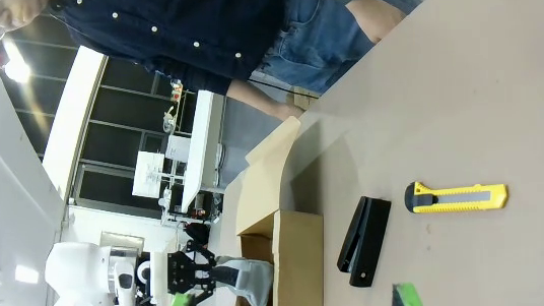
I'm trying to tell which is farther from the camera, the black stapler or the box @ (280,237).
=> box
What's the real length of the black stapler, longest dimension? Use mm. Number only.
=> 118
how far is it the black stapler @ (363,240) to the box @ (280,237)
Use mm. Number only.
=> 166
